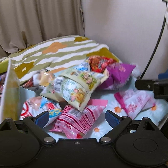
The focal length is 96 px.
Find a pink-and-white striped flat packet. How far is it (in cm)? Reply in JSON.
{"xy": [79, 120], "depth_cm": 18.5}
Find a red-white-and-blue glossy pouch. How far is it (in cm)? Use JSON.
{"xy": [36, 107], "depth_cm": 21.1}
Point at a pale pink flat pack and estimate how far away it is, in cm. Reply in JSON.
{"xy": [136, 103], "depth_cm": 23.8}
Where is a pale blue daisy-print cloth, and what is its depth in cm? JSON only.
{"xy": [106, 128], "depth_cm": 23.0}
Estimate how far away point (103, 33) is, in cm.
101.0
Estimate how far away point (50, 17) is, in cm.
103.2
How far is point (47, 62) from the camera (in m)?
0.750
